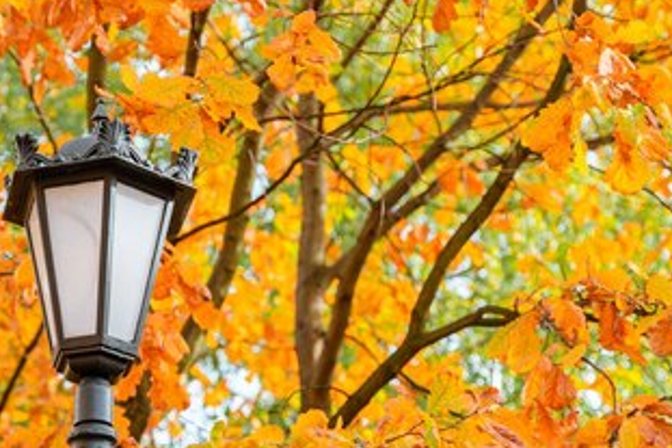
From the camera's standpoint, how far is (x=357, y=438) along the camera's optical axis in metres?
4.59

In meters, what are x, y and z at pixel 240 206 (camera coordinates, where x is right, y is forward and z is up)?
(-0.40, 6.77, 0.07)

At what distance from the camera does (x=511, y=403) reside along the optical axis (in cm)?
765

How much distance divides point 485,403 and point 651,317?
1.93 ft

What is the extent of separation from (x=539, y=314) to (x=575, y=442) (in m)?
0.49

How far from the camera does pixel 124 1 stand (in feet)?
16.0

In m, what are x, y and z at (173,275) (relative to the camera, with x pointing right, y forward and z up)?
(-0.55, 5.42, -0.18)

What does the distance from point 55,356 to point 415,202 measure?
341 centimetres

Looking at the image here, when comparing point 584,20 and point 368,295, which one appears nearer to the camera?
point 584,20

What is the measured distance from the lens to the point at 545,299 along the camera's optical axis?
4512 millimetres

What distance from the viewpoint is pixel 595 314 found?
15.8 ft

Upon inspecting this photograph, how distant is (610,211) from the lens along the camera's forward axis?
31.6 ft

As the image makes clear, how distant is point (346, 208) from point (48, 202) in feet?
17.3

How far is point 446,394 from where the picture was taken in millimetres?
3957

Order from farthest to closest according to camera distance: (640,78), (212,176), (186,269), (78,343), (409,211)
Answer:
(212,176) > (409,211) > (186,269) > (640,78) > (78,343)

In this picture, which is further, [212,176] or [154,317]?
[212,176]

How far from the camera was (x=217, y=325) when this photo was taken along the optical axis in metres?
5.81

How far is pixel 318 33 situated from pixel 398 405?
106cm

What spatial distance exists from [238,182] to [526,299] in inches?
97.2

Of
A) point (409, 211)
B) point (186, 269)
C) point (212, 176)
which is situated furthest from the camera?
point (212, 176)

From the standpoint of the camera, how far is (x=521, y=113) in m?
7.90

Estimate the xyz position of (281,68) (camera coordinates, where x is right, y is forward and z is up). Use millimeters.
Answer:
(-159, 4752, 457)

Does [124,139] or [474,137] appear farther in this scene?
[474,137]
